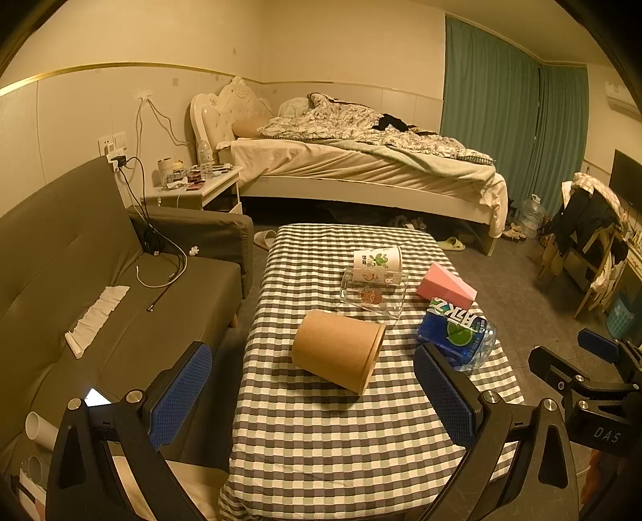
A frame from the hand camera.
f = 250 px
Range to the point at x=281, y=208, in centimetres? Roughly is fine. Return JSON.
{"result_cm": 171}
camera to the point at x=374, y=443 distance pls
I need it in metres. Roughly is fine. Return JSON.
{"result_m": 0.22}
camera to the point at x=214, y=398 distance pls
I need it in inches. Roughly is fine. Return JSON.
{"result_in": 26}
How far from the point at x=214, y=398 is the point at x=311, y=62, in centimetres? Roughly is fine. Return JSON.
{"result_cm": 309}
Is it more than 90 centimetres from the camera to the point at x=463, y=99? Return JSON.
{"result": true}
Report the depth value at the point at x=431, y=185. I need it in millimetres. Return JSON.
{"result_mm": 1334}
